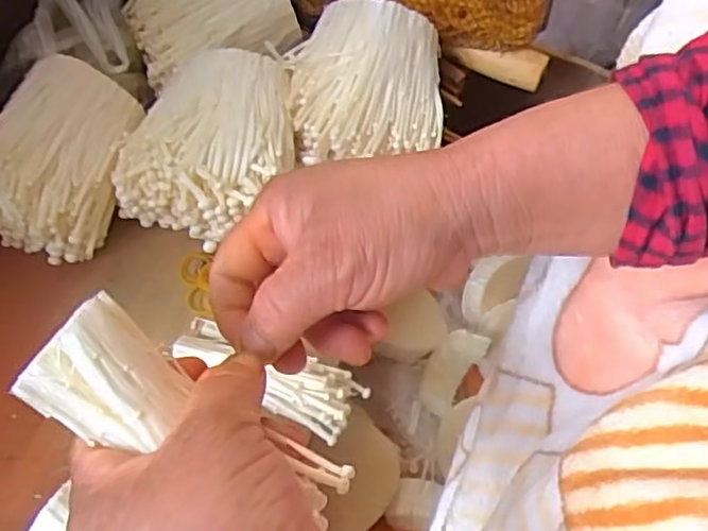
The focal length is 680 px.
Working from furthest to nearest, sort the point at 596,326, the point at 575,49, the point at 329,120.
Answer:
the point at 575,49 → the point at 329,120 → the point at 596,326

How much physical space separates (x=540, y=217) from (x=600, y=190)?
24 mm

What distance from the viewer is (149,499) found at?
195 millimetres

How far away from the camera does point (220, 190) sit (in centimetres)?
43.3

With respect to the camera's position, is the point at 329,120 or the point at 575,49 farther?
the point at 575,49

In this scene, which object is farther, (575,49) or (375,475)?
(575,49)

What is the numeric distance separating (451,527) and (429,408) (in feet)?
0.550

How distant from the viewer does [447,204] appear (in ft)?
0.851

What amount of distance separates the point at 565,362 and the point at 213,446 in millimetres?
222

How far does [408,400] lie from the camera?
532mm

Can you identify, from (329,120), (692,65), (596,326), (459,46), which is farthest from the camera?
(459,46)

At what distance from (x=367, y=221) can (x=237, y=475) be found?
4.05 inches

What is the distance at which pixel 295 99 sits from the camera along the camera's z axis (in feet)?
1.532

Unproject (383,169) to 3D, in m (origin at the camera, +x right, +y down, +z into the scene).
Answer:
(0.012, -0.038, 0.266)

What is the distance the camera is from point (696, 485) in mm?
248

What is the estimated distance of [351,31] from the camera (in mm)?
473

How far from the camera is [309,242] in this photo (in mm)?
260

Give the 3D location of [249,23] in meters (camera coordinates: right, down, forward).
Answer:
(-0.077, -0.178, 0.501)

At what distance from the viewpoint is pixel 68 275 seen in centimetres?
45.5

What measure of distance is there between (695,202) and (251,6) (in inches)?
14.12

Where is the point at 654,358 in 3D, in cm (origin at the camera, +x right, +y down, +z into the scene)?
(14.7, 4.5, 33.3)

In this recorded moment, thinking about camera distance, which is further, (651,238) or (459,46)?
(459,46)

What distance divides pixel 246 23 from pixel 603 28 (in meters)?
0.406
